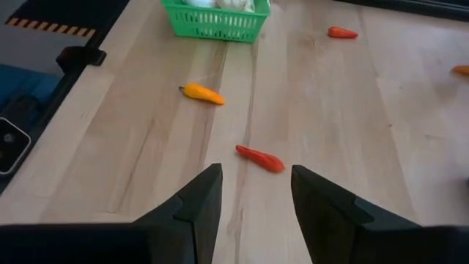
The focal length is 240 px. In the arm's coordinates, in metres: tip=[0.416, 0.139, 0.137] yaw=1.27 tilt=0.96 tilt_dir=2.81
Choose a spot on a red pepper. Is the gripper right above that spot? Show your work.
Red pepper: at (262, 158)
Going straight down, the gripper lands at: (240, 236)
Error right in the image ≈ 0.024 m
Error up in the image ≈ 0.080 m
Image right, in the arm's axes = (cos(yaw), sin(yaw)) = (cos(1.27), sin(1.27)) = (0.296, 0.955)
Image up, in the arm's axes = (-sin(yaw), cos(yaw)) = (-0.955, 0.296)
Move = error right × image right + error up × image up = 0.024 × (0.296, 0.955) + 0.080 × (-0.955, 0.296) = (-0.069, 0.047) m
New position = tip + move = (0.416, 0.139) + (-0.069, 0.047) = (0.347, 0.186) m
Length of the move = √((-0.069)² + 0.047²) = 0.083 m
Lined up (within 0.02 m)? 0.083 ≥ 0.02, so no
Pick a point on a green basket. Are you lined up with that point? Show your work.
Green basket: at (198, 22)
Going straight down, the gripper lands at: (240, 236)
Error right in the image ≈ -0.063 m
Error up in the image ≈ 0.280 m
Image right, in the arm's axes = (cos(yaw), sin(yaw)) = (cos(1.27), sin(1.27)) = (0.296, 0.955)
Image up, in the arm's axes = (-sin(yaw), cos(yaw)) = (-0.955, 0.296)
Move = error right × image right + error up × image up = -0.063 × (0.296, 0.955) + 0.280 × (-0.955, 0.296) = (-0.286, 0.023) m
New position = tip + move = (0.416, 0.139) + (-0.286, 0.023) = (0.130, 0.162) m
Length of the move = √((-0.286)² + 0.023²) = 0.287 m
Lined up (within 0.02 m)? 0.287 ≥ 0.02, so no
